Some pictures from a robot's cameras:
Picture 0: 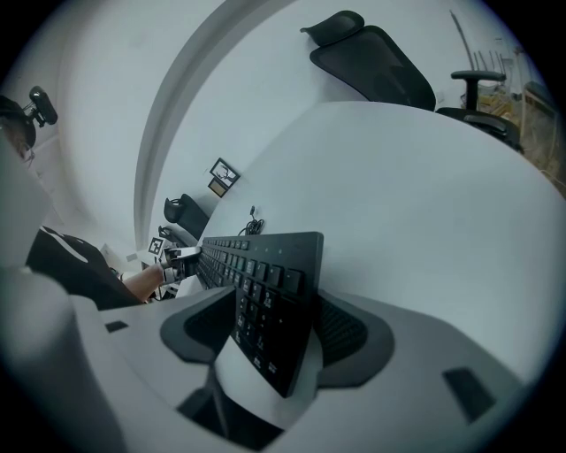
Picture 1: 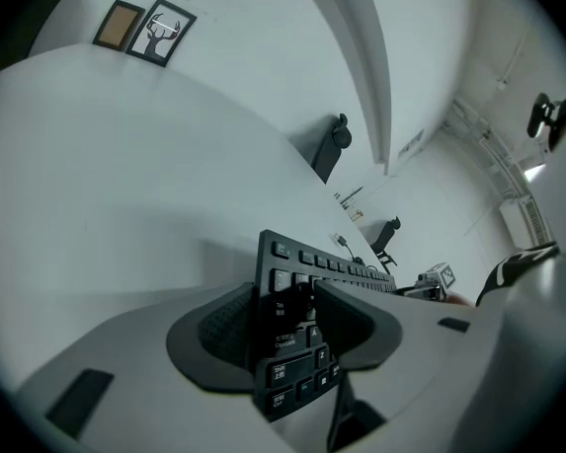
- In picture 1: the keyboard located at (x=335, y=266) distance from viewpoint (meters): 0.127
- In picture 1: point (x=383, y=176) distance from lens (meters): 2.306
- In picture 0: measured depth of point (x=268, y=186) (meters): 0.339
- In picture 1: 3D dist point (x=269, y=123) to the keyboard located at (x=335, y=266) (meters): 0.819
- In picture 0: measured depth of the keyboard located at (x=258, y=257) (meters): 0.125
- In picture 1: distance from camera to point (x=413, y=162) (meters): 2.081
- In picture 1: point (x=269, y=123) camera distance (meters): 0.687
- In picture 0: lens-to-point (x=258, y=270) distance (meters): 0.118
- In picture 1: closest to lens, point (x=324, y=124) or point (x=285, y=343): point (x=285, y=343)
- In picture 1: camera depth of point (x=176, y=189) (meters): 0.105
